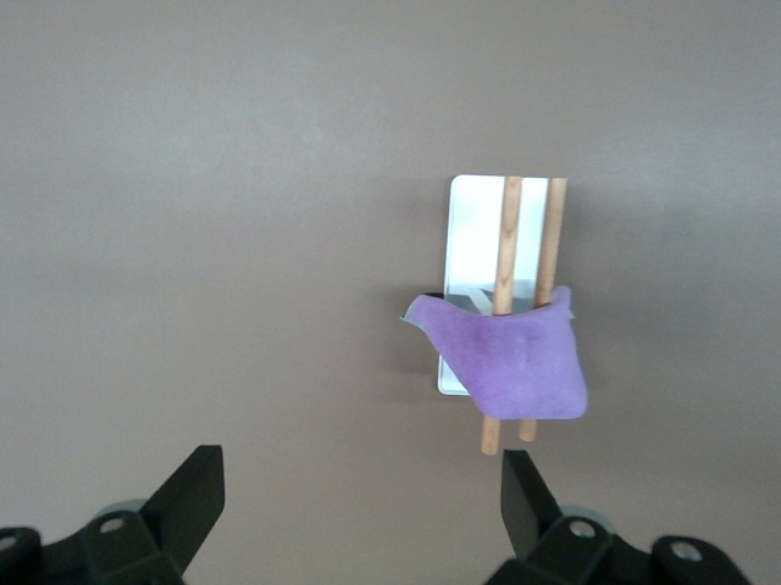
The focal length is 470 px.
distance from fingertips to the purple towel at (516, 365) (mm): 250
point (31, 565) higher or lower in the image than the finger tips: lower
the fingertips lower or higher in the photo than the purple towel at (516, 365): lower
